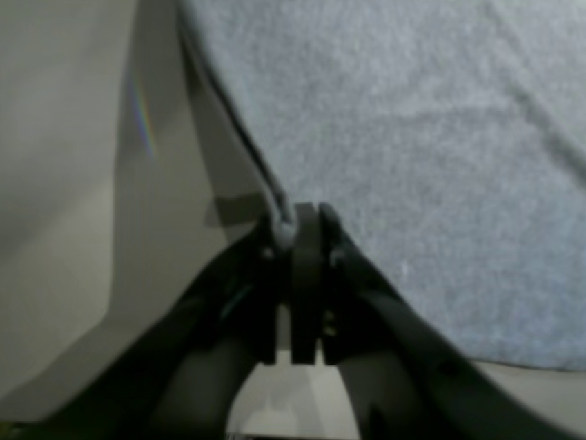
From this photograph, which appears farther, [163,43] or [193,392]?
[163,43]

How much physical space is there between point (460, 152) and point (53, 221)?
8.66 inches

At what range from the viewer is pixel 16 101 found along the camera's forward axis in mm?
155

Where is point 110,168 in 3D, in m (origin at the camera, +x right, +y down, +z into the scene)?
(-0.079, -0.022, 0.163)

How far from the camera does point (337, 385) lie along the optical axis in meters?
0.181

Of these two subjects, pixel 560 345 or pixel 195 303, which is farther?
pixel 560 345

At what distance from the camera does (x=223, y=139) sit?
0.595ft

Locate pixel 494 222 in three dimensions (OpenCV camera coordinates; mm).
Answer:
(126, 1, 233)

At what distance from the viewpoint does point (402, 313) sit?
0.243ft

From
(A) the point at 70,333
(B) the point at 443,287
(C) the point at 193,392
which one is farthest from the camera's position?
(B) the point at 443,287

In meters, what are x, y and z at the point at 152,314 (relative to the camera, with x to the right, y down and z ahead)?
(-0.060, 0.040, 0.158)

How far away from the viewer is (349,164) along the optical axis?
0.204 metres

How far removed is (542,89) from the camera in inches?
10.75

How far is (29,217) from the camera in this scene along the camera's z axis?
0.490 feet

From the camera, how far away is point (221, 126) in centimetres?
18.2

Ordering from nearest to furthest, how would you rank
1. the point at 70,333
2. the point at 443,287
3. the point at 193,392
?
1. the point at 193,392
2. the point at 70,333
3. the point at 443,287

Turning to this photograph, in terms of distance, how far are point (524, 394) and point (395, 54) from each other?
0.725ft

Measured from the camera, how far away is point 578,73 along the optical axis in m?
0.293

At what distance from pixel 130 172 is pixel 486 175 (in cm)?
20.7

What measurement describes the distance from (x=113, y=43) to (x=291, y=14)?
9.3 cm

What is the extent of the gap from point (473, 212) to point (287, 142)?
12.3cm

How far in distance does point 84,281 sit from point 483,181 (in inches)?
8.91
